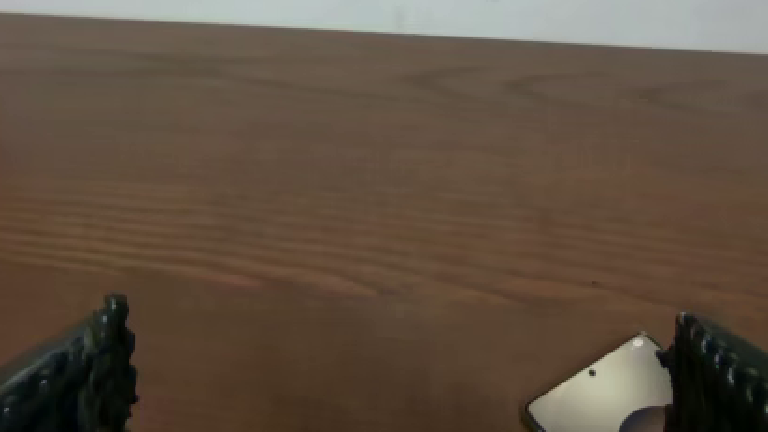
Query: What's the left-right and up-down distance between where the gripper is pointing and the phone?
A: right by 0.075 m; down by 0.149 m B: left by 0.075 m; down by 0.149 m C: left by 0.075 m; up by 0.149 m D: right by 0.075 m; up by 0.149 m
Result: A
